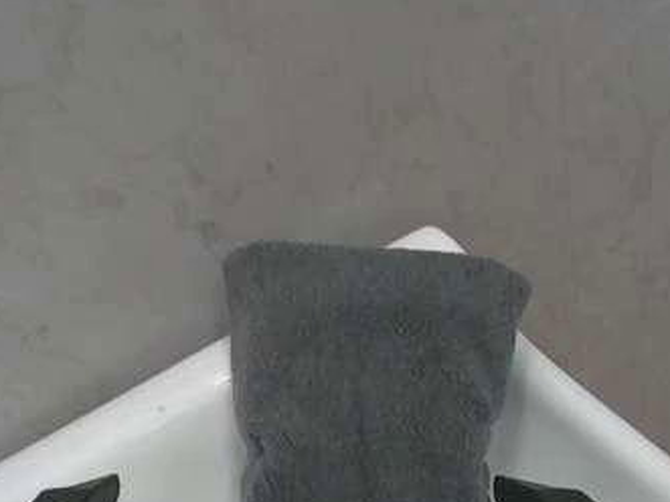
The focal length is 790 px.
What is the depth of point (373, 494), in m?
0.230
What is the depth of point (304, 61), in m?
0.261
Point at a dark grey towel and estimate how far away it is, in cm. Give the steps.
Position in the image: (371, 355)
Opposite edges: (235, 400), (500, 400)
Apparent size = 500 − 235 = 265 px
Real size ≈ 8.1 cm
Depth = focal length × real size / apparent size = 790 × 8.1 / 265 = 24.1 cm
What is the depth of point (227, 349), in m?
0.293
